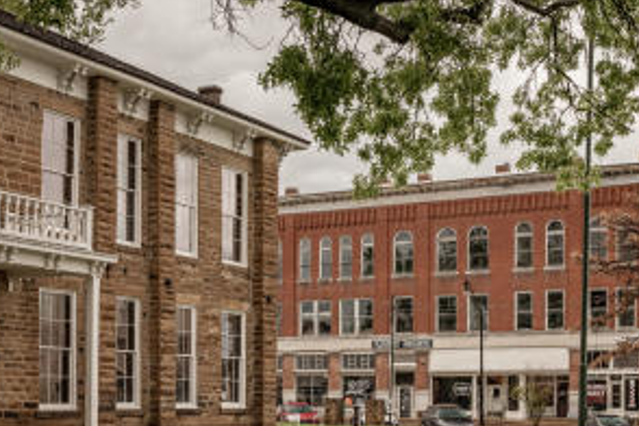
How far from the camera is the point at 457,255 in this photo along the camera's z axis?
177 feet

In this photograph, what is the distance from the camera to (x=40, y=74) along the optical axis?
21.3 m

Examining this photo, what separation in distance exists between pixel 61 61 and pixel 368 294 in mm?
37848

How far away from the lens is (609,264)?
132ft

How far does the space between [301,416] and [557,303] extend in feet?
53.0

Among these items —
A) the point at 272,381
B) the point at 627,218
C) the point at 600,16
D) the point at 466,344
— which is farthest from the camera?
the point at 466,344

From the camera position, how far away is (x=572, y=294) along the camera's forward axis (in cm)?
4939

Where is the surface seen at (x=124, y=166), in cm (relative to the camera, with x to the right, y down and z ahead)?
(-472, -108, 2333)

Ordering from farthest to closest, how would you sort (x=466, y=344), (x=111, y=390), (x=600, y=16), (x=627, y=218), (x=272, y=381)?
(x=466, y=344) → (x=627, y=218) → (x=272, y=381) → (x=111, y=390) → (x=600, y=16)

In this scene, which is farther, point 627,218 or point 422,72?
point 627,218

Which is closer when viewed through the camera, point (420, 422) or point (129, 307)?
point (129, 307)

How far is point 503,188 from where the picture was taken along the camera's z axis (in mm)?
53026

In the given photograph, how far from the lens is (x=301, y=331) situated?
59686 millimetres

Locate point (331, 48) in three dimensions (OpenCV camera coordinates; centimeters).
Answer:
(17, -183, 1047)

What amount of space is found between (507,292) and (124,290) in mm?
33193

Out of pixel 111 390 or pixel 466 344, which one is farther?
pixel 466 344

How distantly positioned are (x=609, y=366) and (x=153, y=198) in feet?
107

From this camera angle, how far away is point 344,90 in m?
10.5

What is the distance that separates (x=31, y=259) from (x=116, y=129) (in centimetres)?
531

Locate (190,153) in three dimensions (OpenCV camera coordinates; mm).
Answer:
(-3399, -1543, 25268)

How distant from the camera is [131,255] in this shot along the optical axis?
23142 millimetres

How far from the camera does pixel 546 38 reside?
11.8 m

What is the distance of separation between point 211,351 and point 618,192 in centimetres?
3105
